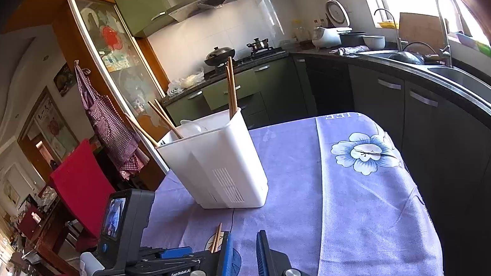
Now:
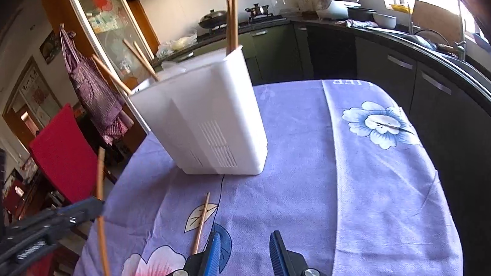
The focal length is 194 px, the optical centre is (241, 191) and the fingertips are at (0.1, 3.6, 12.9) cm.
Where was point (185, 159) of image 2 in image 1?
[203, 197]
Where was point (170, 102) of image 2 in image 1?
[190, 154]
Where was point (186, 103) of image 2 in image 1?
[203, 155]
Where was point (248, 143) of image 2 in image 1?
[251, 183]
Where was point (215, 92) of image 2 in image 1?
[223, 148]
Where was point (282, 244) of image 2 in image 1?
[266, 244]
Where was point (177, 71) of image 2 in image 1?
[194, 129]
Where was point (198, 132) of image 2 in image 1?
[212, 176]
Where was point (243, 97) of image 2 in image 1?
[244, 150]
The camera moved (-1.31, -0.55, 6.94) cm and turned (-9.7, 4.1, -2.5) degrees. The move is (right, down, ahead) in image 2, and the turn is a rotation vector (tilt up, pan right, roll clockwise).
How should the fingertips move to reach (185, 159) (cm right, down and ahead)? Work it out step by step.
In image 1: (203, 197)
Lens distortion: small
With the camera's turn undone = (203, 197) rotated by (9.7, -4.1, 2.5) degrees = (188, 162)
Disparity in x = 188 - 185 = 3 px, too small to triangulate
Depth ≈ 27.3 cm
Right of the camera ≈ -8.2 cm
Down from the camera ≈ -4.7 cm
From the fingertips = (right, down, depth) - fingertips = (-8.2, -4.7, 27.3) - (0.1, 3.6, 12.9) = (-8.3, -8.3, 14.4) cm
Between the fingers? no
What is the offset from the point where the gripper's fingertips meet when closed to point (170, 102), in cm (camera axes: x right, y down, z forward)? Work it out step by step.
In image 1: (190, 154)
Lens distortion: too large to triangulate
Depth ≈ 18.4 cm
Right of the camera ≈ -7.7 cm
Down from the camera ≈ -9.7 cm
From the fingertips = (right, down, depth) - fingertips = (-7.7, -9.7, 18.4) - (0.1, 3.6, 12.9) = (-7.8, -13.3, 5.5) cm
Between the fingers? no
